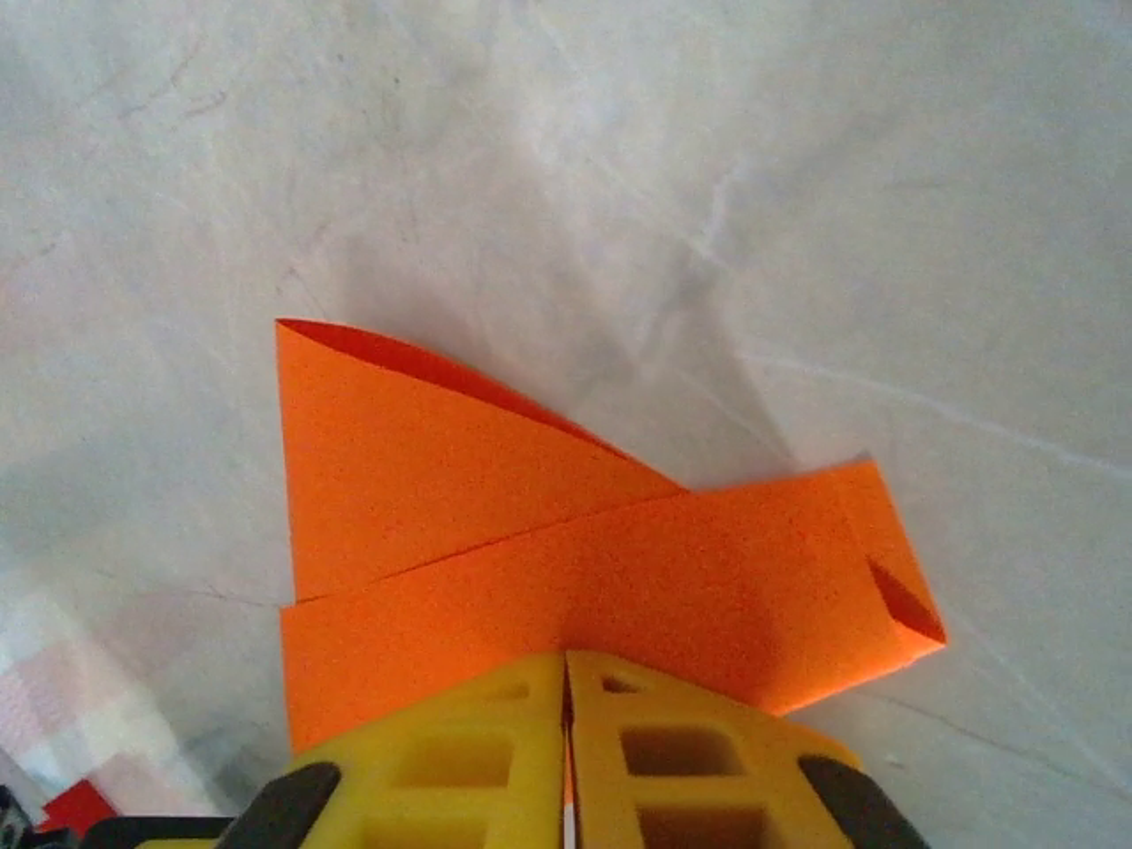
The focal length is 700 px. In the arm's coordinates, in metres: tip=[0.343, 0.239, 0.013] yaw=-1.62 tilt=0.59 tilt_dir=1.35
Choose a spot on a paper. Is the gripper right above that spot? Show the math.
Paper: pixel (473, 535)
Spot straight below the gripper: (576, 681)
Gap right in the picture ≈ -0.011 m
Gap up in the picture ≈ 0.022 m
Picture right, in the arm's axes = (cos(yaw), sin(yaw)) = (cos(-1.62), sin(-1.62)) = (-0.049, -0.999)
Picture up, in the arm's axes = (-sin(yaw), cos(yaw)) = (0.999, -0.049)
Move = gap right × picture right + gap up × picture up = -0.011 × (-0.049, -0.999) + 0.022 × (0.999, -0.049) = (0.023, 0.010) m
Goal = tip + move = (0.343, 0.239) + (0.023, 0.010) = (0.366, 0.249) m
Length of the move = √(0.023² + 0.010²) = 0.025 m
Lined up (within 0.02 m)? 0.025 ≥ 0.02, so no
